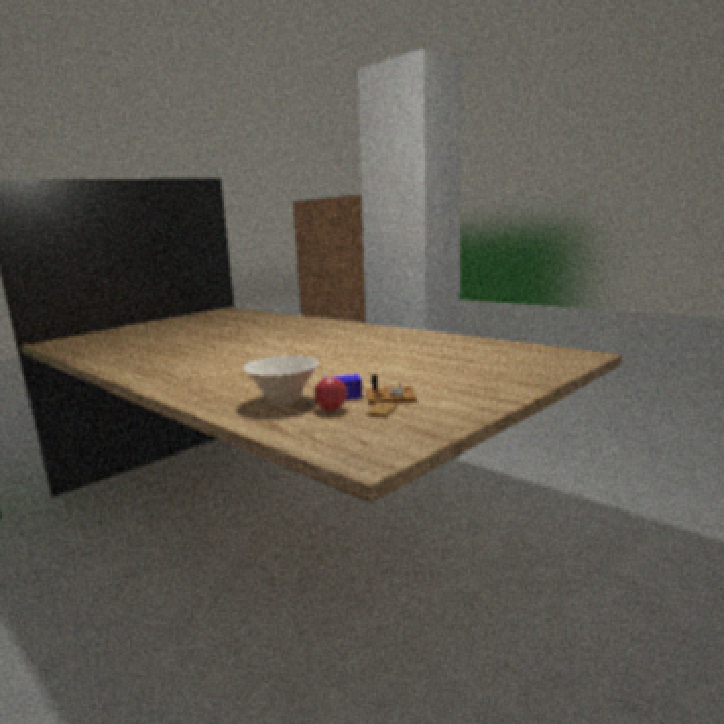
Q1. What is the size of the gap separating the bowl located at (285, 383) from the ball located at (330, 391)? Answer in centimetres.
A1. 3.0

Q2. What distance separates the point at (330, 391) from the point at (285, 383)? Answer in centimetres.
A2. 9.7

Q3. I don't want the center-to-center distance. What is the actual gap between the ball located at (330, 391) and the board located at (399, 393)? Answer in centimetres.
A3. 4.8

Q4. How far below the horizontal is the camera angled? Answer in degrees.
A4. 14

